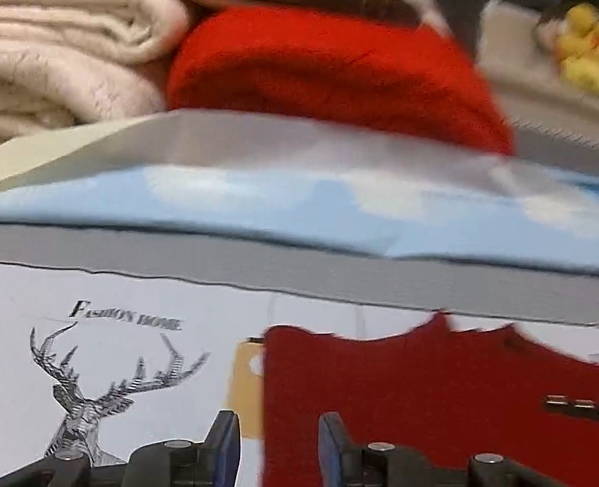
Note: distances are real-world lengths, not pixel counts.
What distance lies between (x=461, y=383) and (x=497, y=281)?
0.756 feet

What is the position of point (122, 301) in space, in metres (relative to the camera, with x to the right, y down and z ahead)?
(-0.197, 0.062, 0.528)

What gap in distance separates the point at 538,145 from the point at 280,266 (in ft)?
2.722

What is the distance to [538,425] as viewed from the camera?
1.397ft

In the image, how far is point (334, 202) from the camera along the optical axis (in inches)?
28.55

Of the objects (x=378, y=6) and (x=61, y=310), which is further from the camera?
(x=378, y=6)

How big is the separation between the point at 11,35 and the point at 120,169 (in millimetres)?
333

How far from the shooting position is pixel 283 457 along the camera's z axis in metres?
0.382

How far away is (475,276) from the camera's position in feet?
2.130

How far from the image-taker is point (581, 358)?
532 mm

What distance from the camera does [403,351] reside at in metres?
0.490

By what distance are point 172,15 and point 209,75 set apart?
15.1 centimetres

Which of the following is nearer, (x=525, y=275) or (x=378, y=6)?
(x=525, y=275)

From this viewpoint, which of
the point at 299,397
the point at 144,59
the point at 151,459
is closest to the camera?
the point at 151,459

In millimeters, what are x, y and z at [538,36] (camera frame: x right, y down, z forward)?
(975, -878, 1760)

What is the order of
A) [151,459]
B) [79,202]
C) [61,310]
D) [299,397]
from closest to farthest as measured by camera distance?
[151,459]
[299,397]
[61,310]
[79,202]

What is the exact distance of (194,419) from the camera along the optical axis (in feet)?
1.350

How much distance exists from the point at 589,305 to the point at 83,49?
0.872 metres

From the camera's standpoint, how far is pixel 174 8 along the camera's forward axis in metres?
0.742

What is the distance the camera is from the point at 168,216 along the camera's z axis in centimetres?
65.5

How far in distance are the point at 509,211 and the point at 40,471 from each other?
0.801 m

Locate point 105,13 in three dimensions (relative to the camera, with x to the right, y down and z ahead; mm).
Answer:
(-312, -390, 720)

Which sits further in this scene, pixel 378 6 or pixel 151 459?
pixel 378 6
